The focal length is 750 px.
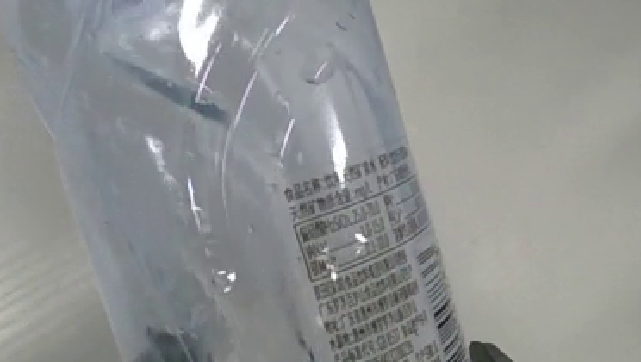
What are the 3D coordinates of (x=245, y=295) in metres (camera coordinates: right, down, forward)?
(-0.010, 0.015, 0.096)

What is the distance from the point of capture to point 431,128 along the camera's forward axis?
33.5 centimetres

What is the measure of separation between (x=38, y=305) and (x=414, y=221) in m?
0.192

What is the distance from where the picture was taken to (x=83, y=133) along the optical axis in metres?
0.097

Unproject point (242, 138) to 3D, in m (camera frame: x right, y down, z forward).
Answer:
(-0.010, -0.005, 0.094)

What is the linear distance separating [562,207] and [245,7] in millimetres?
291

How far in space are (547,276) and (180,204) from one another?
280 millimetres

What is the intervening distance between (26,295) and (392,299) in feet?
0.632

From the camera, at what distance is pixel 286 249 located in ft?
0.311

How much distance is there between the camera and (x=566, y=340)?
340mm

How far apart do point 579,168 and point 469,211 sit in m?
0.072

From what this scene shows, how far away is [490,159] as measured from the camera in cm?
34.4

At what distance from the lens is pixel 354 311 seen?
9.5 cm

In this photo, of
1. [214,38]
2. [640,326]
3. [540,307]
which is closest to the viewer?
[214,38]

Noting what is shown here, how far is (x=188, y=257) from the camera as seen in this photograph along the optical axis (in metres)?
0.096

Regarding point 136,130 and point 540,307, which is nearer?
point 136,130

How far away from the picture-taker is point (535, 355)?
331mm

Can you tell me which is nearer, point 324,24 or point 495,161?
point 324,24

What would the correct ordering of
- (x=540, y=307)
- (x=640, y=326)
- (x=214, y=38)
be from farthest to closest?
(x=640, y=326), (x=540, y=307), (x=214, y=38)

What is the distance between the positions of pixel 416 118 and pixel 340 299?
0.802ft

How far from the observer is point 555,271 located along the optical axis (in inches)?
13.61

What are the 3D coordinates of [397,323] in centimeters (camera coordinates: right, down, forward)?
(1.0, 1.9, 9.8)
